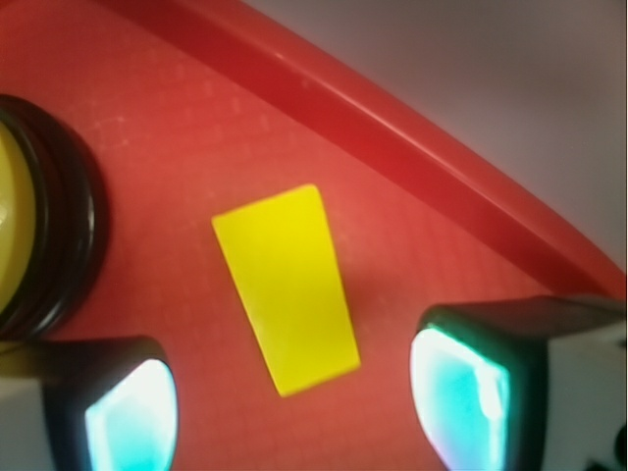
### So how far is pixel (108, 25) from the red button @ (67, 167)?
I don't see any red button in this image.

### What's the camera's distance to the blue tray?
I don't see any blue tray in this image.

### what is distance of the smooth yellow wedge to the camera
Somewhere near 96 mm.

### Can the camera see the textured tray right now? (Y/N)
Y

